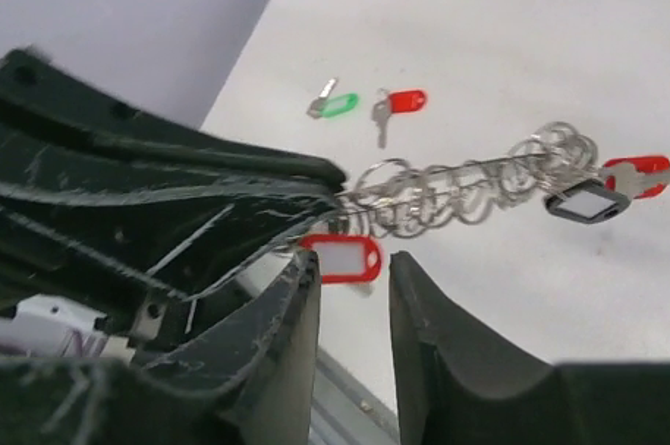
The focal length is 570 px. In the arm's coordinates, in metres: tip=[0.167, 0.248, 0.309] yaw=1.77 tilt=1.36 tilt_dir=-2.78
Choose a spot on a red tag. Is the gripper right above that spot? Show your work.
Red tag: pixel (349, 258)
Spot straight below the gripper: (637, 377)
Gap right in the picture ≈ -0.025 m
Gap up in the picture ≈ 0.015 m
Picture right, in the arm's axes = (cos(yaw), sin(yaw)) = (cos(1.77), sin(1.77)) = (-0.198, 0.980)
Picture up, in the arm's axes = (-sin(yaw), cos(yaw)) = (-0.980, -0.198)
Move = gap right * picture right + gap up * picture up = -0.025 * (-0.198, 0.980) + 0.015 * (-0.980, -0.198) = (-0.010, -0.027) m
Goal = tip + move = (0.167, 0.248) + (-0.010, -0.027) = (0.157, 0.221) m
Length of the move = sqrt((-0.010)^2 + (-0.027)^2) = 0.029 m
Lined up (within 0.02 m)? 0.029 >= 0.02, so no
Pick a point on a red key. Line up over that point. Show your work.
Red key: pixel (405, 101)
Spot straight below the gripper: (637, 377)
Gap right in the picture ≈ -0.163 m
Gap up in the picture ≈ 0.273 m
Picture right, in the arm's axes = (cos(yaw), sin(yaw)) = (cos(1.77), sin(1.77)) = (-0.198, 0.980)
Picture up, in the arm's axes = (-sin(yaw), cos(yaw)) = (-0.980, -0.198)
Move = gap right * picture right + gap up * picture up = -0.163 * (-0.198, 0.980) + 0.273 * (-0.980, -0.198) = (-0.235, -0.214) m
Goal = tip + move = (0.167, 0.248) + (-0.235, -0.214) = (-0.068, 0.034) m
Length of the move = sqrt((-0.235)^2 + (-0.214)^2) = 0.318 m
Lined up before moving (within 0.02 m)? 0.318 >= 0.02, so no
